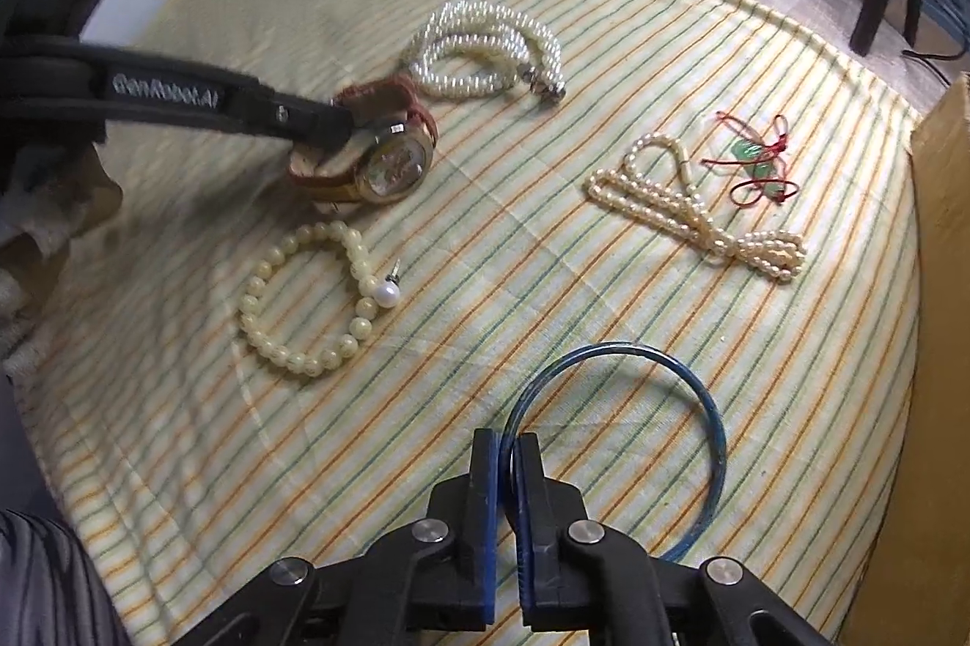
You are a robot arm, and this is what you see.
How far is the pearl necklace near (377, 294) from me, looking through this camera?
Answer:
That's 15.1 centimetres.
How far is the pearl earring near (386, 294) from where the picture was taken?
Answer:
About 15.1 centimetres.
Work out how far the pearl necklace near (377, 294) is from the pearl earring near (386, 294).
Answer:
It comes to 0.4 centimetres.
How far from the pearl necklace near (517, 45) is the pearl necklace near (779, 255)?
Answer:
About 15.4 centimetres apart.
